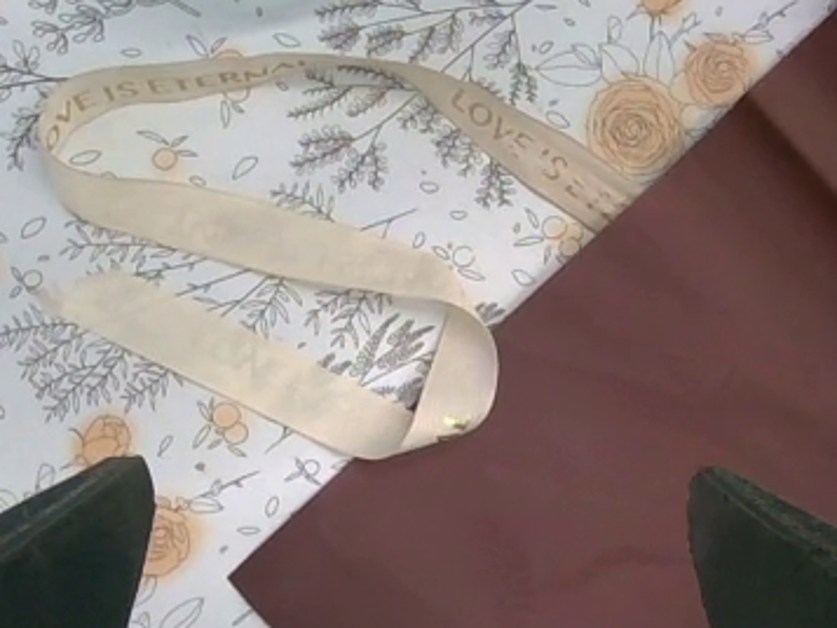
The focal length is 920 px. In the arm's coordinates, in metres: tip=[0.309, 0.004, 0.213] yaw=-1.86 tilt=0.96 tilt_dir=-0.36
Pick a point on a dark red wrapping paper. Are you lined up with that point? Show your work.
Dark red wrapping paper: pixel (800, 317)
Going straight down, the gripper lands at: (368, 458)
Error right in the picture ≈ 0.168 m
Error up in the picture ≈ 0.056 m
Picture right, in the arm's axes = (cos(yaw), sin(yaw)) = (cos(-1.86), sin(-1.86)) = (-0.285, -0.958)
Picture up, in the arm's axes = (-sin(yaw), cos(yaw)) = (0.958, -0.285)
Move = error right × picture right + error up × picture up = 0.168 × (-0.285, -0.958) + 0.056 × (0.958, -0.285) = (0.006, -0.177) m
New position = tip + move = (0.309, 0.004) + (0.006, -0.177) = (0.315, -0.173) m
Distance to move = √(0.006² + (-0.177)²) = 0.177 m
Lined up (within 0.02 m)? 0.177 ≥ 0.02, so no
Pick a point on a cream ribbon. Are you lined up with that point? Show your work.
Cream ribbon: pixel (259, 373)
Going straight down, the gripper lands at: (368, 458)
Error right in the picture ≈ -0.041 m
Error up in the picture ≈ 0.032 m
Picture right, in the arm's axes = (cos(yaw), sin(yaw)) = (cos(-1.86), sin(-1.86)) = (-0.285, -0.958)
Picture up, in the arm's axes = (-sin(yaw), cos(yaw)) = (0.958, -0.285)
Move = error right × picture right + error up × picture up = -0.041 × (-0.285, -0.958) + 0.032 × (0.958, -0.285) = (0.042, 0.030) m
New position = tip + move = (0.309, 0.004) + (0.042, 0.030) = (0.351, 0.034) m
Distance to move = √(0.042² + 0.030²) = 0.052 m
Lined up (within 0.02 m)? 0.052 ≥ 0.02, so no
